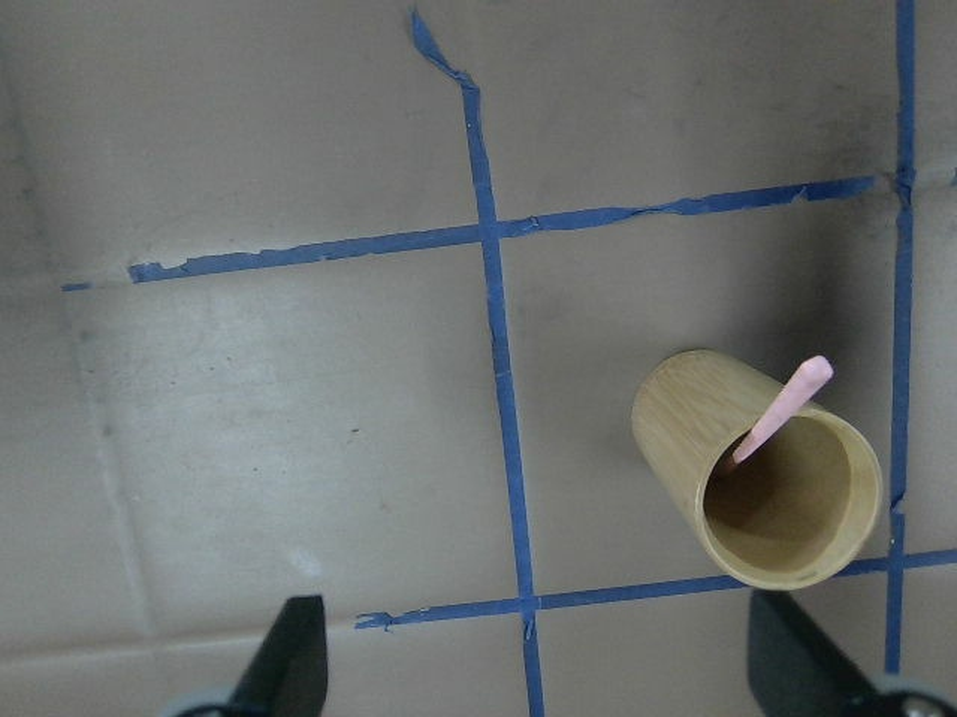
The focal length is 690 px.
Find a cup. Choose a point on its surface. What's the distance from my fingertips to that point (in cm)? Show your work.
Where the fingertips would meet: at (534, 613), depth ≈ 16.0 cm
Cup: at (782, 522), depth ≈ 34.3 cm
Forward = object depth - fingertip depth = 34.3 - 16.0 = 18.3 cm
Right of the fingertips ≈ 13.6 cm
Down from the fingertips ≈ 2.4 cm
Straight-line distance = √(forward² + right² + down²) = √(18.3² + 13.6² + 2.4²) = 22.9 cm
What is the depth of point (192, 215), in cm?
39.1
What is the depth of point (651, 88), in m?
0.378
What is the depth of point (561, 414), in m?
0.418
